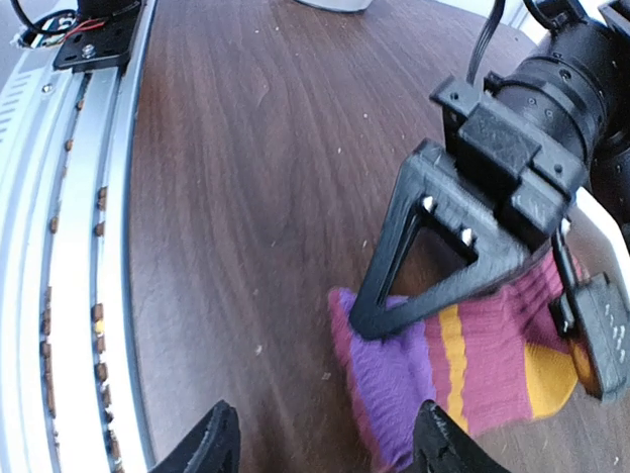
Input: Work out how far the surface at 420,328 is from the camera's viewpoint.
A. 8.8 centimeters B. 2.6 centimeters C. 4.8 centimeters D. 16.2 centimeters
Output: D
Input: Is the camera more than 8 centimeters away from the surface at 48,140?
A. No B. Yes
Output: B
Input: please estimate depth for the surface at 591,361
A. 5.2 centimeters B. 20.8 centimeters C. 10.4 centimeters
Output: C
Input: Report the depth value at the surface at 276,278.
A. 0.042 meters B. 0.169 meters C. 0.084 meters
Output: B
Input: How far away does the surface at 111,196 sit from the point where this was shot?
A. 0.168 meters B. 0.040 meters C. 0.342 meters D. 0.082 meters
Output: A
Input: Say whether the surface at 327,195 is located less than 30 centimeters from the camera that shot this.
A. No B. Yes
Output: B
